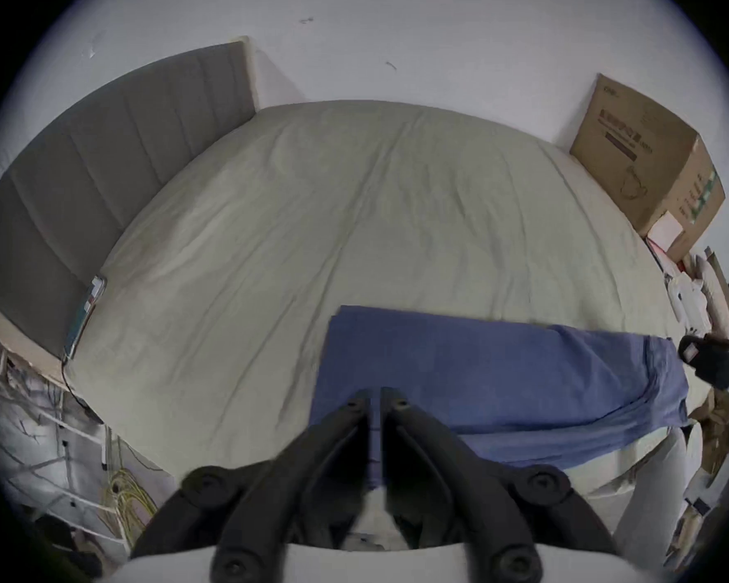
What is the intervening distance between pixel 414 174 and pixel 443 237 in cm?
16.5

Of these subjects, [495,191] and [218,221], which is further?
[495,191]

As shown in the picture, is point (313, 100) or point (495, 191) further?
point (313, 100)

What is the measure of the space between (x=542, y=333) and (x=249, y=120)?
1099 mm

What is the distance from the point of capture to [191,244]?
291 mm

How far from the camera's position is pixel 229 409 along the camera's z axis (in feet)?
0.580

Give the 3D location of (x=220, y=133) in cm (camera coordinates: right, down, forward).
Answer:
(-49.7, -53.7, 58.2)

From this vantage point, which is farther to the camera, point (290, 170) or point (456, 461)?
point (290, 170)

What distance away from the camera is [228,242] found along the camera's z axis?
0.953ft

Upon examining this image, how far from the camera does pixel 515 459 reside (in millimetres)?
144

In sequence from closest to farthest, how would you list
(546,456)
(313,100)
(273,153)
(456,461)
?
1. (456,461)
2. (546,456)
3. (273,153)
4. (313,100)

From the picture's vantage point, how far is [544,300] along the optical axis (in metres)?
0.244

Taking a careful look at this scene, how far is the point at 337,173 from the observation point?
0.379m

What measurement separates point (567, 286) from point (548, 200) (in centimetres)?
24.8

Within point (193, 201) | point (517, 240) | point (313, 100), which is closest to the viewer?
point (517, 240)

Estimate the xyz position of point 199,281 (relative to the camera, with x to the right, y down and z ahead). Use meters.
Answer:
(-0.213, -0.013, 0.255)

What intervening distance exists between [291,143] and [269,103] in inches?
24.67

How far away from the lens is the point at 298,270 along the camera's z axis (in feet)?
0.860

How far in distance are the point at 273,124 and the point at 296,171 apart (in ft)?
1.320

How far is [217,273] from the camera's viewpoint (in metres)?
0.261

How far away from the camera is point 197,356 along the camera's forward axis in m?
0.202

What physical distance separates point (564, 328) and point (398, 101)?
3.278 feet

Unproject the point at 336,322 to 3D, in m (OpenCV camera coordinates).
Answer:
(-0.027, 0.030, 0.227)
